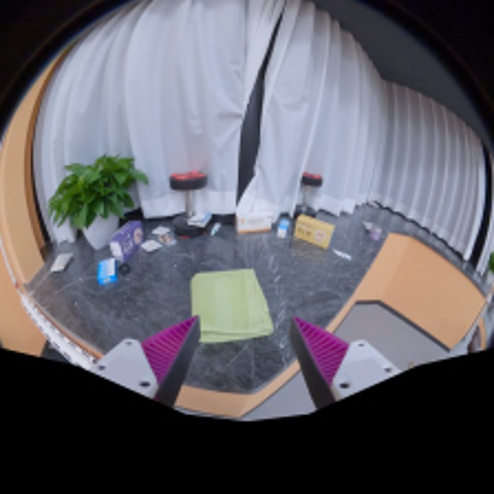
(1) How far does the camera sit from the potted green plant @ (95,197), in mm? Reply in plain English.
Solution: The estimated depth of the potted green plant @ (95,197) from the camera is 516 mm.
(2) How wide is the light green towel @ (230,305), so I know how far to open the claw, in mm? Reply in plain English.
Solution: The true width of the light green towel @ (230,305) is 196 mm.
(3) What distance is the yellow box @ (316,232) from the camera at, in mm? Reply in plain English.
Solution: The estimated depth of the yellow box @ (316,232) from the camera is 832 mm.
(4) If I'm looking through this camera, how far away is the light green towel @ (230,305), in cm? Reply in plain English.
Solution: The distance between the lens and the light green towel @ (230,305) is 49.0 cm.
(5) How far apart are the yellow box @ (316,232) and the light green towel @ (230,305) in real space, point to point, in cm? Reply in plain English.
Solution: Straight-line distance, the yellow box @ (316,232) to the light green towel @ (230,305): 53.9 cm.
